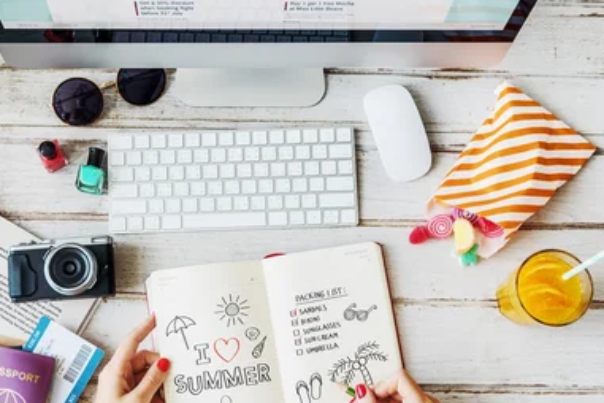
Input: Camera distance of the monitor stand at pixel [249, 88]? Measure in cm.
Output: The range from the camera to the monitor stand at pixel [249, 88] is 126.7 centimetres.
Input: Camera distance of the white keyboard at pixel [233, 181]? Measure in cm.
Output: The range from the camera to the white keyboard at pixel [233, 181] is 123.6 centimetres.
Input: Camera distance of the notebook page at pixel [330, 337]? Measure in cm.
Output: The range from the camera to the notebook page at pixel [330, 337] is 119.7 centimetres.
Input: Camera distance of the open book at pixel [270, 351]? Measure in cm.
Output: The range from the camera to the open book at pixel [270, 351] is 119.9 centimetres.
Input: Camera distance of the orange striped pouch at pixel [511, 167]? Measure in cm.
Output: The range from the camera to the orange striped pouch at pixel [511, 167] is 121.5 centimetres.
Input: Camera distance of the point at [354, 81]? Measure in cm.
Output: The range from the camera to the point at [354, 81] is 127.4 centimetres.
